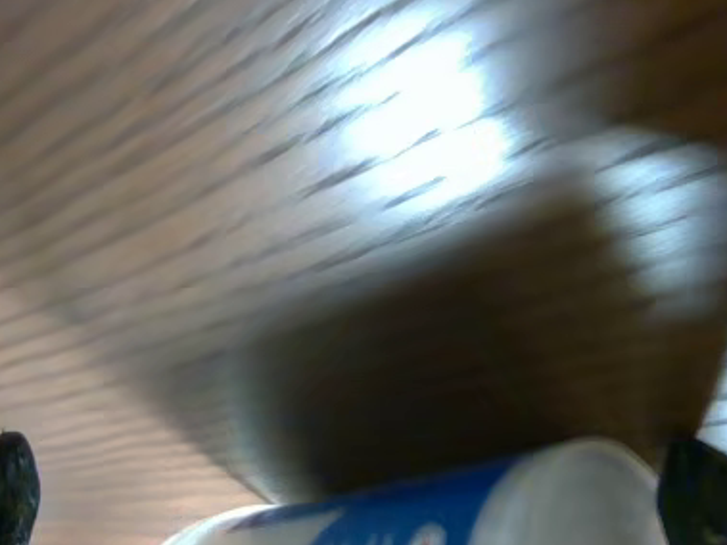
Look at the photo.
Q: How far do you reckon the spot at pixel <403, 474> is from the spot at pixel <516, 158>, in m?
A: 0.074 meters
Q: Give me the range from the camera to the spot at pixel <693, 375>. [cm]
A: 8.3 centimeters
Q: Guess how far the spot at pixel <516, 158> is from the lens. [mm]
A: 64 millimeters
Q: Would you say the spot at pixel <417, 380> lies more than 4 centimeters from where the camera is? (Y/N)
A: Y
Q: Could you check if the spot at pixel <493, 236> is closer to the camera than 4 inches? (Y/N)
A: Y
